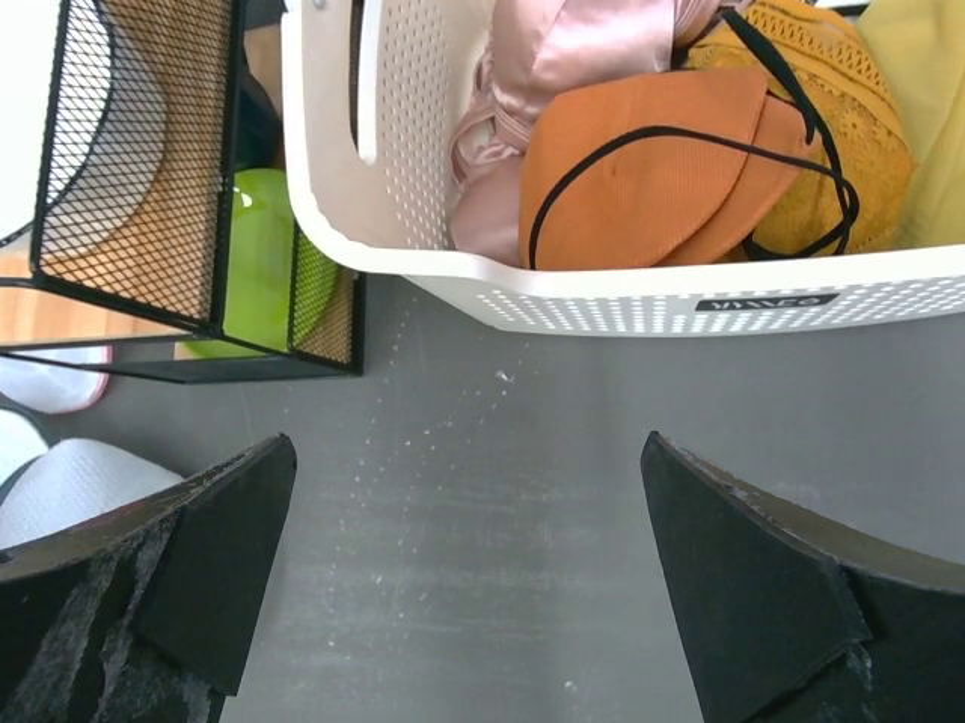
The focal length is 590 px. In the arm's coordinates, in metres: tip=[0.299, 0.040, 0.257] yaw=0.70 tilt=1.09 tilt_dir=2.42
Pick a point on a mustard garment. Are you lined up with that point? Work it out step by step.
Mustard garment: pixel (912, 36)
Spot straight below the gripper: (579, 469)
Gap right in the image ≈ 0.179 m
Gap up in the image ≈ 0.205 m
Image right, in the arm's axes = (cos(yaw), sin(yaw)) = (cos(0.70), sin(0.70)) = (0.765, 0.644)
Image up, in the arm's axes = (-sin(yaw), cos(yaw)) = (-0.644, 0.765)
Move = gap right × image right + gap up × image up = 0.179 × (0.765, 0.644) + 0.205 × (-0.644, 0.765) = (0.005, 0.272) m
New position = tip + move = (0.299, 0.040) + (0.005, 0.272) = (0.304, 0.312) m
Distance to move = √(0.005² + 0.272²) = 0.272 m
Lined up (within 0.02 m)? 0.272 ≥ 0.02, so no
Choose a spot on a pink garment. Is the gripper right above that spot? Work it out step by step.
Pink garment: pixel (551, 48)
Spot straight below the gripper: (579, 469)
Gap right in the image ≈ 0.005 m (as if seen from straight overhead; perspective puts the point's pixel left of the landing spot)
Gap up in the image ≈ 0.223 m
Image right, in the arm's axes = (cos(yaw), sin(yaw)) = (cos(0.70), sin(0.70)) = (0.765, 0.644)
Image up, in the arm's axes = (-sin(yaw), cos(yaw)) = (-0.644, 0.765)
Move = gap right × image right + gap up × image up = 0.005 × (0.765, 0.644) + 0.223 × (-0.644, 0.765) = (-0.140, 0.174) m
New position = tip + move = (0.299, 0.040) + (-0.140, 0.174) = (0.159, 0.214) m
Distance to move = √((-0.140)² + 0.174²) = 0.223 m
Lined up (within 0.02 m)? 0.223 ≥ 0.02, so no
